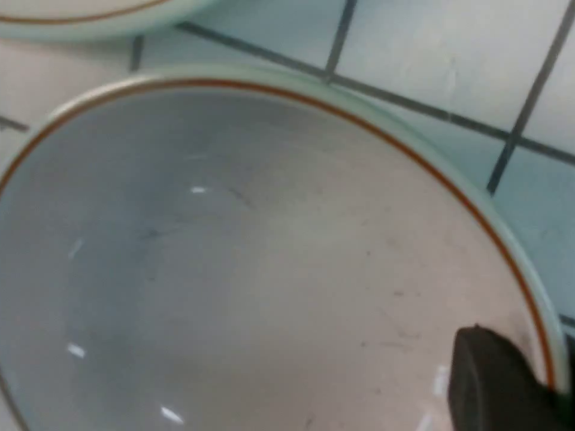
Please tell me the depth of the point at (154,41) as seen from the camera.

roughly 0.137 meters

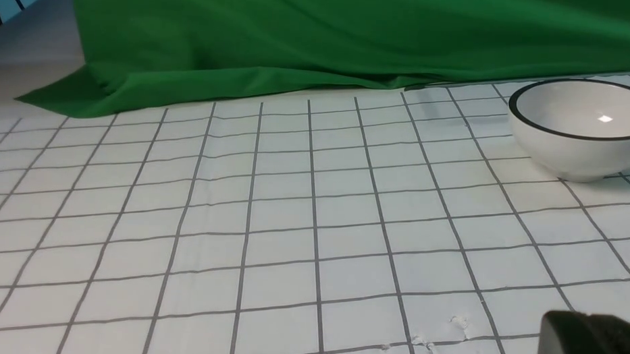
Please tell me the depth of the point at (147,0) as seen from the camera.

roughly 0.609 meters

